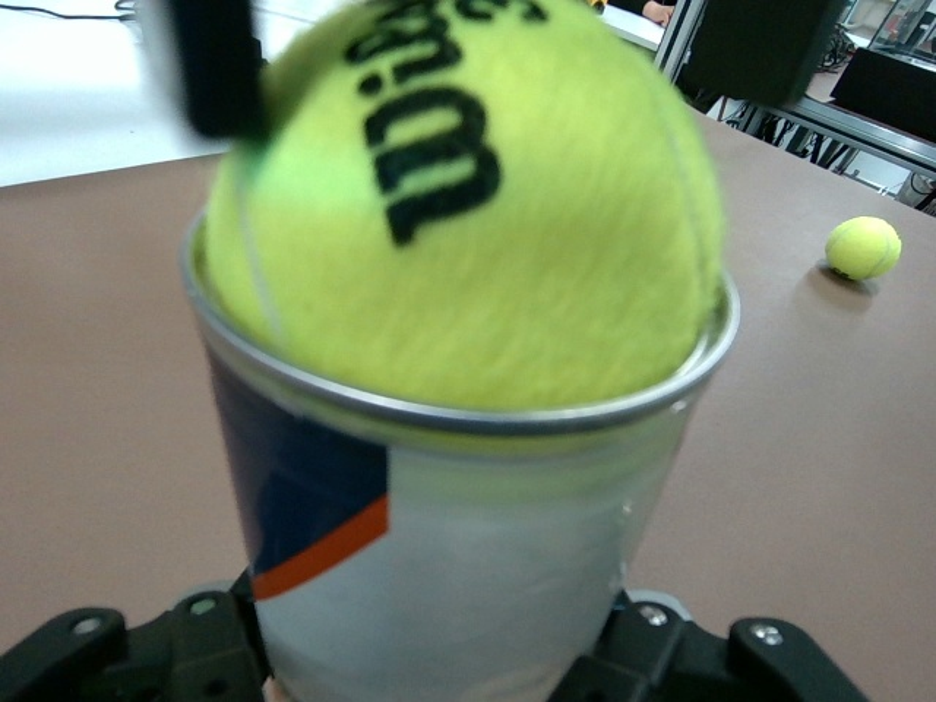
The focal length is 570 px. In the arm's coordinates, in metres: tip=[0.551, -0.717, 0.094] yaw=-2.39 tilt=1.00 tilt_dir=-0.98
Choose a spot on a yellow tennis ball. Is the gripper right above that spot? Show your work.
Yellow tennis ball: pixel (468, 190)
Going straight down, the gripper lands at: (395, 693)
Error right in the picture: about -0.018 m, after correcting for the viewing angle (in raw pixels, the point is right of the landing spot)
Error up in the picture: about -0.027 m, after correcting for the viewing angle (in raw pixels, the point is above the landing spot)
Picture right, in the arm's axes = (cos(yaw), sin(yaw)) = (cos(-2.39), sin(-2.39)) = (-0.731, -0.683)
Picture up, in the arm's axes = (-sin(yaw), cos(yaw)) = (0.683, -0.731)
Move = error right * picture right + error up * picture up = -0.018 * (-0.731, -0.683) + (-0.027) * (0.683, -0.731) = (-0.005, 0.032) m
New position = tip + move = (0.551, -0.717) + (-0.005, 0.032) = (0.546, -0.685) m
Length of the move = sqrt((-0.005)^2 + 0.032^2) = 0.032 m
Lined up (within 0.02 m)? 0.032 >= 0.02, so no
